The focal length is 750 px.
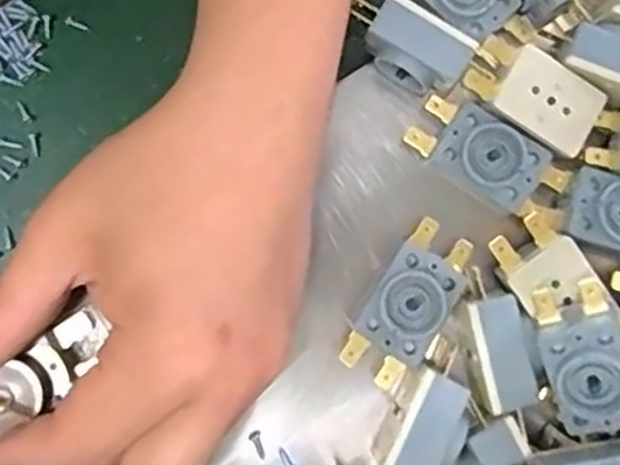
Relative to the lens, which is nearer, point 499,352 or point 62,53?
point 499,352

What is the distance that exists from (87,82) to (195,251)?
0.130 metres

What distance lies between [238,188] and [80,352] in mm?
83

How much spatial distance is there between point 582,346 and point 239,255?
111mm

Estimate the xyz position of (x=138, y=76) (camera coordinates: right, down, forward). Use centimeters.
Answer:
(-7.1, -6.5, 30.1)

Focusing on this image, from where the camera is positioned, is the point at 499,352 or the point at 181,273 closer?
the point at 181,273

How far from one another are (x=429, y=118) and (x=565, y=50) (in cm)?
5.4

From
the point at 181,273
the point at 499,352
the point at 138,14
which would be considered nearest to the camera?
the point at 181,273

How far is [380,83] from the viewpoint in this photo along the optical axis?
28.2cm

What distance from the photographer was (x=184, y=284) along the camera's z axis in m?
0.206

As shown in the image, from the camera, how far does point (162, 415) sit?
0.690ft

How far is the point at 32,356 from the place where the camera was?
24.0 cm

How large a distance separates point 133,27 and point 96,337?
0.421 feet

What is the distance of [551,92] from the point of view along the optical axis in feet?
0.843

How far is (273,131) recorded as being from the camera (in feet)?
0.752

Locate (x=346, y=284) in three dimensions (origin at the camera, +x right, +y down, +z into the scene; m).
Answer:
(0.014, 0.019, 0.285)

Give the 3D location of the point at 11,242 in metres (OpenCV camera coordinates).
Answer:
(-0.118, 0.003, 0.299)

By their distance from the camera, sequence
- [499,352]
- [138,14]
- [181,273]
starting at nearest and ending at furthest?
1. [181,273]
2. [499,352]
3. [138,14]

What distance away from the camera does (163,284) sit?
0.204 metres

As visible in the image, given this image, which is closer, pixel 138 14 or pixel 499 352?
pixel 499 352

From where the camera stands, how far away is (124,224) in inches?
8.31

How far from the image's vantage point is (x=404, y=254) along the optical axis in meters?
0.264

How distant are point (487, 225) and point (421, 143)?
39 mm
